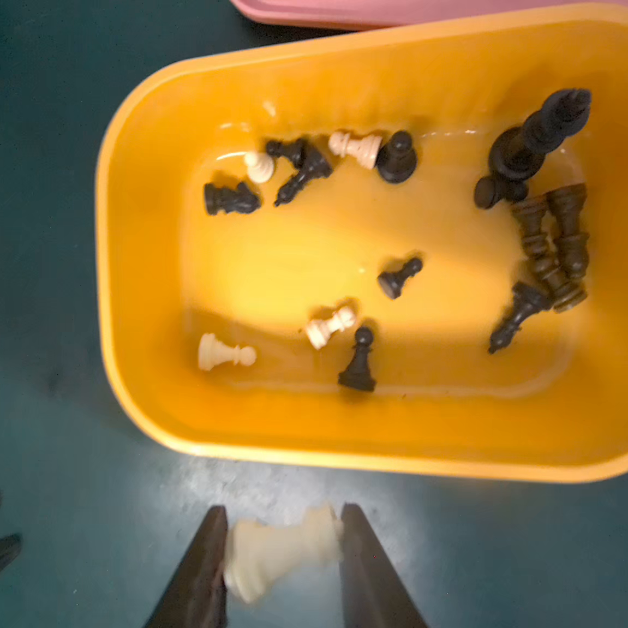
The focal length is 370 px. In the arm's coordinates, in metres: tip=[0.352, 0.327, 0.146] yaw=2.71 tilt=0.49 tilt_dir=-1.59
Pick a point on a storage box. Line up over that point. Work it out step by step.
Storage box: at (422, 454)
Going straight down, the gripper lands at: (275, 530)
Offset right in the picture: about 0.048 m
Offset up in the picture: about -0.001 m
Picture right, in the arm's axes = (cos(yaw), sin(yaw)) = (cos(2.71), sin(2.71)) = (-0.908, 0.418)
Picture up, in the arm's axes = (-sin(yaw), cos(yaw)) = (-0.418, -0.908)
Move = offset right * picture right + offset up * picture up = 0.048 * (-0.908, 0.418) + (-0.001) * (-0.418, -0.908) = (-0.043, 0.021) m
New position = tip + move = (0.352, 0.327) + (-0.043, 0.021) = (0.309, 0.348) m
Length of the move = sqrt((-0.043)^2 + 0.021^2) = 0.048 m
Lined up before moving (within 0.02 m)? 0.048 >= 0.02, so no
